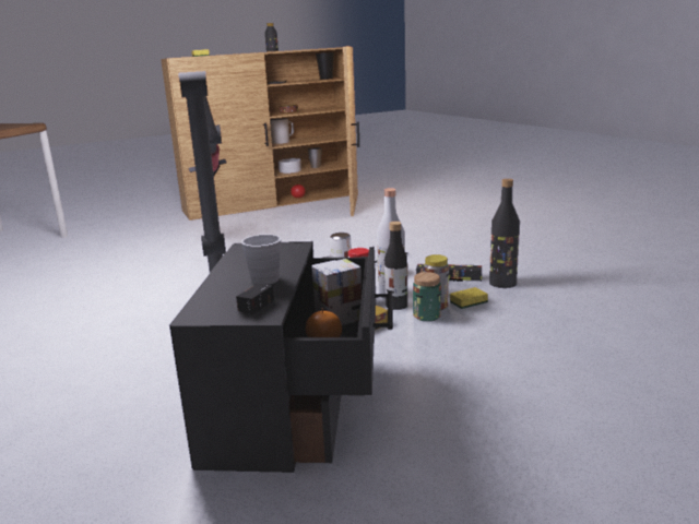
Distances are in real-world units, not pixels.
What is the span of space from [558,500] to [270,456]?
45.0 centimetres

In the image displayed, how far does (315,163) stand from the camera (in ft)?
9.21

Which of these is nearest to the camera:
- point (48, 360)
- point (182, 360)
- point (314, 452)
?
point (182, 360)

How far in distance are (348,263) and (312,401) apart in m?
0.28

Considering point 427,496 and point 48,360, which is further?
point 48,360

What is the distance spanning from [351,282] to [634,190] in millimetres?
1992

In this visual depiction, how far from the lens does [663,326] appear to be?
1.44 metres

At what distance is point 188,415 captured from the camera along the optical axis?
963 mm

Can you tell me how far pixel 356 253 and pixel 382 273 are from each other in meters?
0.12

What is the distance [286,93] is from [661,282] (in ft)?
5.86

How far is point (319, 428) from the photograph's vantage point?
97.4 centimetres

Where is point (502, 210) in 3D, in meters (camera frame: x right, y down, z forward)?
(0.414, -0.141, 1.643)

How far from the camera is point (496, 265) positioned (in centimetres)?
168.7

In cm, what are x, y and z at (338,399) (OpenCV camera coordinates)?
(-2.2, 25.6, 111.5)

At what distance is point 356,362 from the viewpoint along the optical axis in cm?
92.9

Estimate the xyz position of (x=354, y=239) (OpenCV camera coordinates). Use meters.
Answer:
(0.017, -0.082, 2.191)

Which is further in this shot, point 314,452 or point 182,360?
point 314,452

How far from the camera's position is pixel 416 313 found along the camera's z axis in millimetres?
1516

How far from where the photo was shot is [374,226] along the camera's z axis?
234.1cm

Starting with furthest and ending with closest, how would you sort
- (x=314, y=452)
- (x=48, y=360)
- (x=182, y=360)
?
(x=48, y=360), (x=314, y=452), (x=182, y=360)

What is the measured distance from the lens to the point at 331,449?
0.98m

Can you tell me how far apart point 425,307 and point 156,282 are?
0.88 metres
